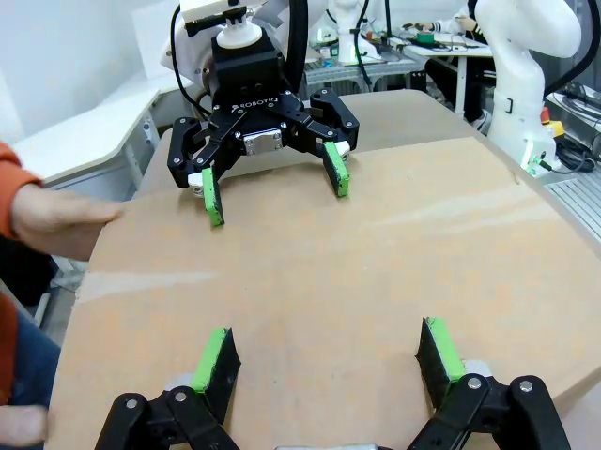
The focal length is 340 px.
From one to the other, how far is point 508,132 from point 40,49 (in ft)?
6.615

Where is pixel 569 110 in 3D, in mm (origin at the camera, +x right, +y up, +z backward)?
(737, 329, -681)

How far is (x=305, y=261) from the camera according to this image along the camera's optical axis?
190 millimetres

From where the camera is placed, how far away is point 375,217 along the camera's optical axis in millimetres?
213

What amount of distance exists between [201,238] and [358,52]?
5.010ft

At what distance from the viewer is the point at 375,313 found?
15.7 centimetres

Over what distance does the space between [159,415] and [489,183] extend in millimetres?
251

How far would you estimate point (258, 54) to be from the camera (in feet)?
0.814

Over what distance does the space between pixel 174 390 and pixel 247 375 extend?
0.045 meters

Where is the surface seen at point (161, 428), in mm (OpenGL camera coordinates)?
(-45, -65, -91)

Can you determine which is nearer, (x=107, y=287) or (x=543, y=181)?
(x=107, y=287)

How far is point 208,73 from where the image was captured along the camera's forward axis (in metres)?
0.289

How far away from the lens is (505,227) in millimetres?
189

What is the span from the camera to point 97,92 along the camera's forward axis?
73.04 inches

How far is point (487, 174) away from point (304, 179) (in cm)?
14.7

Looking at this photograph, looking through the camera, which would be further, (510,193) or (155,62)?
(155,62)

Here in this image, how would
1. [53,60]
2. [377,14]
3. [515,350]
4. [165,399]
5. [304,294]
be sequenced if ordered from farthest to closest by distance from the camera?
[377,14]
[53,60]
[304,294]
[515,350]
[165,399]

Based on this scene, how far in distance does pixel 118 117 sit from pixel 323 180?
2.880 feet

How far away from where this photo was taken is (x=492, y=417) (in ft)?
0.267

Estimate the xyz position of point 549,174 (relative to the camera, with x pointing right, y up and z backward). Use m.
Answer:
(0.555, 0.124, -0.609)

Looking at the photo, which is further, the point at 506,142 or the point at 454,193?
the point at 506,142

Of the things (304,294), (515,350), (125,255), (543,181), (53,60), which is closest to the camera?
(515,350)

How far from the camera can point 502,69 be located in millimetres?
548
